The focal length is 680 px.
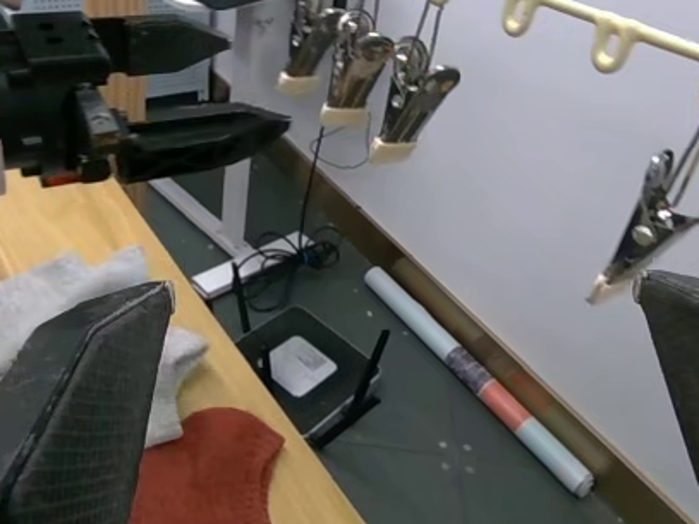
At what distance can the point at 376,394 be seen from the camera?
1.223 meters

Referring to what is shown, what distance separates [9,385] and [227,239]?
1364mm

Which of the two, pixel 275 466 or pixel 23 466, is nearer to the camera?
pixel 23 466

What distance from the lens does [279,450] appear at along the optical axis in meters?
0.371

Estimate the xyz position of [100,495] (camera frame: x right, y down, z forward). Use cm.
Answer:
(-2.8, 2.7, 7.8)

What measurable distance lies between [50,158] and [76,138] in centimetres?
1.3

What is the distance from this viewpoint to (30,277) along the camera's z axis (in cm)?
42.9

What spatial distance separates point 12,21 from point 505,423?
3.791 feet

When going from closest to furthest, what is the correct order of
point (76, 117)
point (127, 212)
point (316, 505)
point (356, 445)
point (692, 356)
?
point (692, 356), point (76, 117), point (316, 505), point (127, 212), point (356, 445)

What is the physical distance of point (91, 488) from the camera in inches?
2.95

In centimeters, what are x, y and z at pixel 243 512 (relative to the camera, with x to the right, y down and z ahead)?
(-5.3, 12.4, 33.7)

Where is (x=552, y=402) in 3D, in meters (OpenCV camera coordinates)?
(0.363, 0.251, 1.207)

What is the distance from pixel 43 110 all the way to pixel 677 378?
0.226m

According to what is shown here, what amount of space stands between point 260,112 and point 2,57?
0.363 feet

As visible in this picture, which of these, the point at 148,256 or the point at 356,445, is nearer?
the point at 148,256

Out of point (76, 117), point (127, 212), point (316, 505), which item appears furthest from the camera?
point (127, 212)

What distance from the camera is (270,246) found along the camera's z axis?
140.9cm

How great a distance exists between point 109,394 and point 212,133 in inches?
8.54

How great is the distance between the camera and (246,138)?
0.296 m

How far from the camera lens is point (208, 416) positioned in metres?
0.375

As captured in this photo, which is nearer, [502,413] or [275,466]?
[275,466]

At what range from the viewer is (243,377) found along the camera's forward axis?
0.408 meters

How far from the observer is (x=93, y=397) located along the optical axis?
2.99 inches
